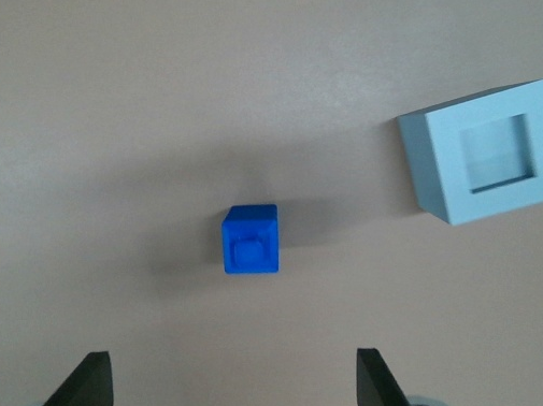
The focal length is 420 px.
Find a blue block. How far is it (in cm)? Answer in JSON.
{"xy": [485, 150], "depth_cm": 31.9}
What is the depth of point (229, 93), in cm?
38.8
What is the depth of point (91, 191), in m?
0.410
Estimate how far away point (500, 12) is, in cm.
36.4
